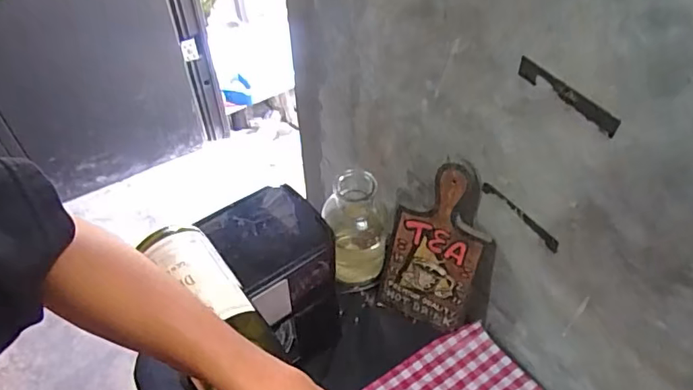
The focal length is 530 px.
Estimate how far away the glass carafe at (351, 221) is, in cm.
85.3
